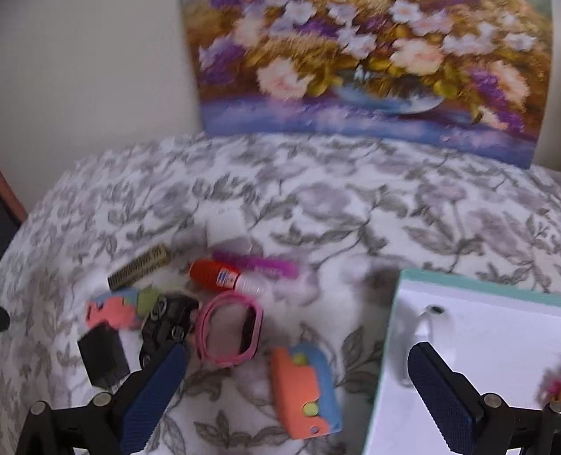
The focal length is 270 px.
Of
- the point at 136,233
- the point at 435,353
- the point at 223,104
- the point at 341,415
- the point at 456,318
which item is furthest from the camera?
the point at 223,104

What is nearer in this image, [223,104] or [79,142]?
[223,104]

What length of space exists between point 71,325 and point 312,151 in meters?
0.400

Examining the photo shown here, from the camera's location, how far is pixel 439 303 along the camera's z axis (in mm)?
196

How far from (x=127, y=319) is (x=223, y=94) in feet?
1.213

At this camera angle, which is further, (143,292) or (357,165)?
(357,165)

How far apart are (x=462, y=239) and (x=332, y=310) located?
16.7 cm

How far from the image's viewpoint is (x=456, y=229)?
0.252 meters

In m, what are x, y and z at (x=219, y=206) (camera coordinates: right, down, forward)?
(-0.075, -0.027, 0.326)

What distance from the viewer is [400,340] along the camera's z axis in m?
0.184

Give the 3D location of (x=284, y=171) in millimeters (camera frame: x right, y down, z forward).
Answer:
(5, -76, 354)

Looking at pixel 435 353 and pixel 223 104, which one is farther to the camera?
pixel 223 104

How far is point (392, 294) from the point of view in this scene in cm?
21.5

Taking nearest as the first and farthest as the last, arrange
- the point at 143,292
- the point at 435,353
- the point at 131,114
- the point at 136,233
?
the point at 435,353 → the point at 143,292 → the point at 136,233 → the point at 131,114

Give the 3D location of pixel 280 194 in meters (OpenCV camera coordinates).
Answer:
(0.000, -0.039, 0.322)

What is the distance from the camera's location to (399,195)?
0.964ft

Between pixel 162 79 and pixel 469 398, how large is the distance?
2.026 ft

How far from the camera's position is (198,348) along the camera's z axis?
0.173 m

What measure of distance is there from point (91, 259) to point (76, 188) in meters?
0.285

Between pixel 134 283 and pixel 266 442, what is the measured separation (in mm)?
215

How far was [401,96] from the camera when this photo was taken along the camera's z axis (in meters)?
0.338

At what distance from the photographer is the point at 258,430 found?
0.155 metres

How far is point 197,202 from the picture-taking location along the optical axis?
1.111 feet
